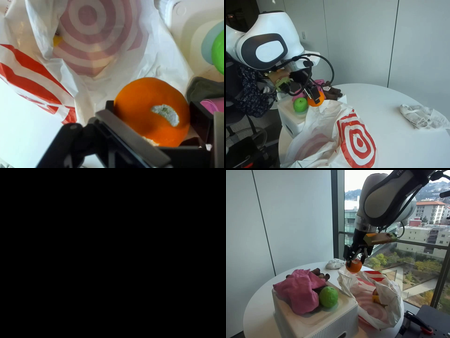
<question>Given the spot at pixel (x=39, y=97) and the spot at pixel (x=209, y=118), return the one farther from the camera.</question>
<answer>The spot at pixel (x=39, y=97)</answer>
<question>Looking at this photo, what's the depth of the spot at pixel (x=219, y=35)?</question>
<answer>25.7 cm</answer>
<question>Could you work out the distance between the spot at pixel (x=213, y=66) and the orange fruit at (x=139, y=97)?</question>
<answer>23.3 cm</answer>
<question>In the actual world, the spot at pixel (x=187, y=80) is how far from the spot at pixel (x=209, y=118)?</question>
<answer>14.7 cm</answer>
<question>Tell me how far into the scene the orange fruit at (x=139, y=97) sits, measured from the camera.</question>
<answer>13.9 cm</answer>
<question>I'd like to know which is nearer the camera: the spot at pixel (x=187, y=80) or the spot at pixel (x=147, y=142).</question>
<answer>The spot at pixel (x=147, y=142)</answer>
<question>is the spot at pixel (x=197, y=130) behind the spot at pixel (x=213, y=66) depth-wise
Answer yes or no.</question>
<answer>No</answer>
